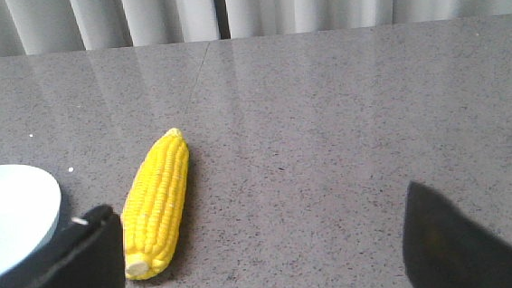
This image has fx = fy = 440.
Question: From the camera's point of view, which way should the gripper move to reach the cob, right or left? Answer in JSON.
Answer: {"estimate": "left"}

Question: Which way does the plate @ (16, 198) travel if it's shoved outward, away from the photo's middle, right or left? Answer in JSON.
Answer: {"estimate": "left"}

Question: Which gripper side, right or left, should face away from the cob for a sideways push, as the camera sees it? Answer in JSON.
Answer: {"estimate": "right"}

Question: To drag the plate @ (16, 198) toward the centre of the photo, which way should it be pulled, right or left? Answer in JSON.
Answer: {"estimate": "right"}

